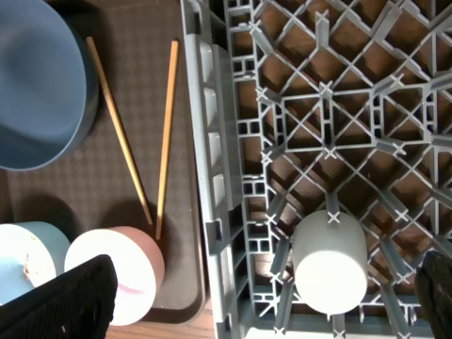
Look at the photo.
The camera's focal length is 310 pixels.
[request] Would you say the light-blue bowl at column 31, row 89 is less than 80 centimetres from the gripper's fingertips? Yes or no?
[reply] Yes
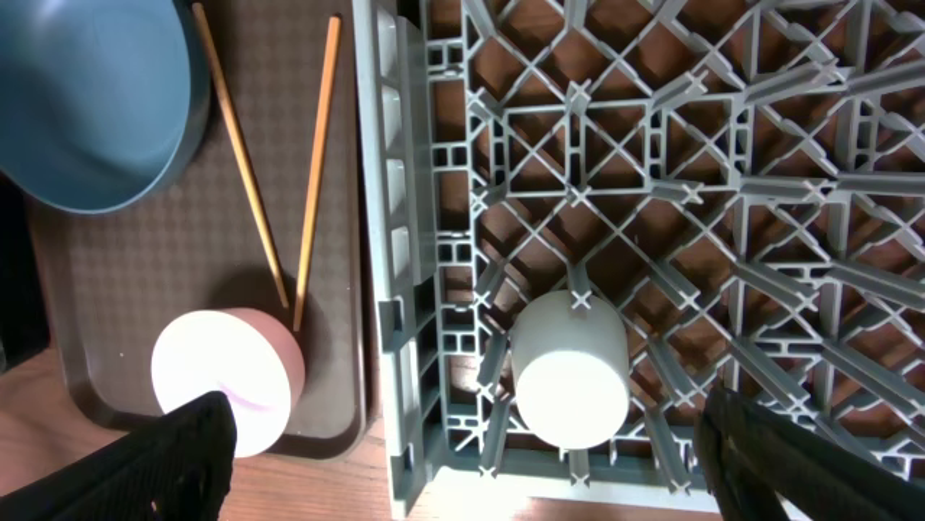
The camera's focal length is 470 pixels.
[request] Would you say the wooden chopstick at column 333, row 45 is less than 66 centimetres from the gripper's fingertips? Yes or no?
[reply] Yes
